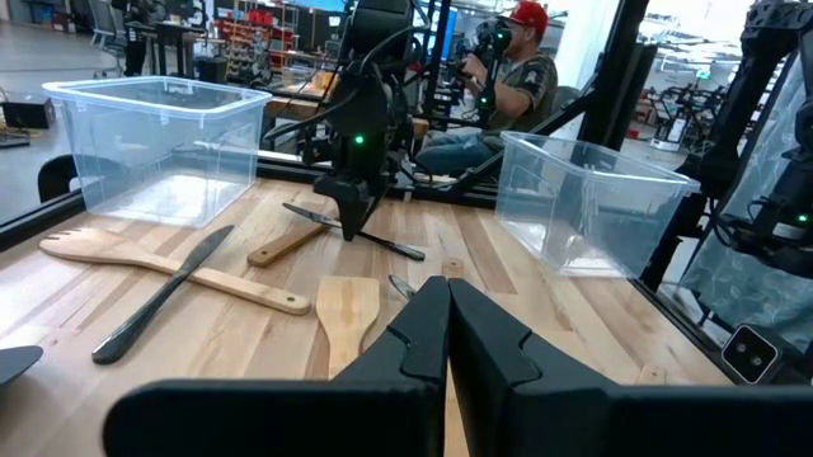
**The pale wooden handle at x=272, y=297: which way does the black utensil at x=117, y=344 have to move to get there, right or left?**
right

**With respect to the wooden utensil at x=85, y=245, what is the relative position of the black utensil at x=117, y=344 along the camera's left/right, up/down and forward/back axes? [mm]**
106 mm to the right, then 66 mm down, then 105 mm back

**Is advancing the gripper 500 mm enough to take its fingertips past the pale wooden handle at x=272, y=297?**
yes

